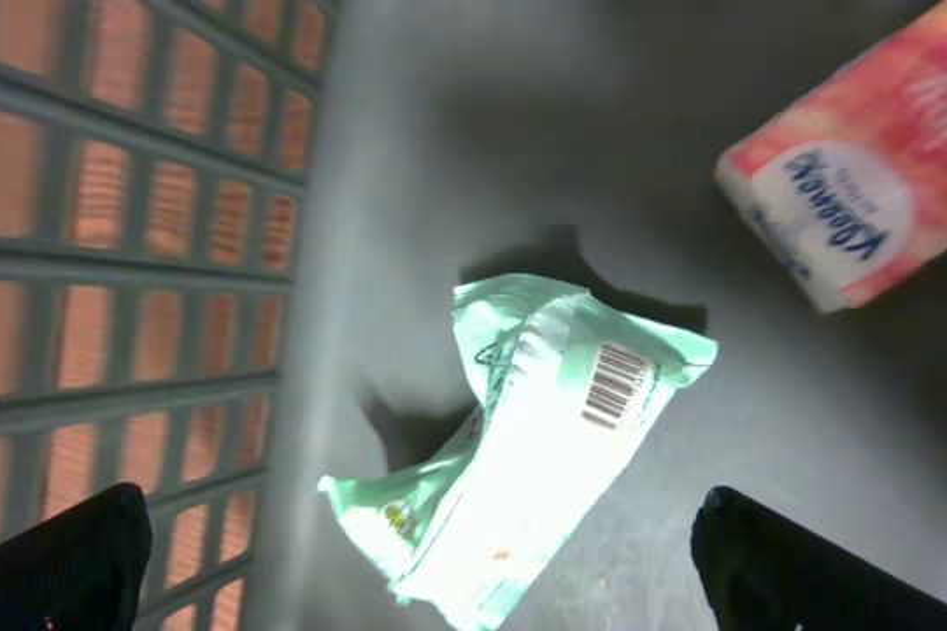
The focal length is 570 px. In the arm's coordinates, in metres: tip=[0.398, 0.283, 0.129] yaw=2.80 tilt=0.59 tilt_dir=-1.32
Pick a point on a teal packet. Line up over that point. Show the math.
Teal packet: pixel (460, 524)
Going straight down, the gripper lands at: (499, 444)
Offset right in the image: about -0.012 m
Offset up in the image: about -0.024 m
Image right, in the arm's axes = (cos(yaw), sin(yaw)) = (cos(2.80), sin(2.80)) = (-0.942, 0.335)
Image up, in the arm's axes = (-sin(yaw), cos(yaw)) = (-0.335, -0.942)
Move = offset right * image right + offset up * image up = -0.012 * (-0.942, 0.335) + (-0.024) * (-0.335, -0.942) = (0.019, 0.019) m
New position = tip + move = (0.398, 0.283) + (0.019, 0.019) = (0.417, 0.302) m
Length of the move = sqrt(0.019^2 + 0.019^2) = 0.027 m
Lined up to begin with (within 0.02 m)? 0.027 >= 0.02, so no
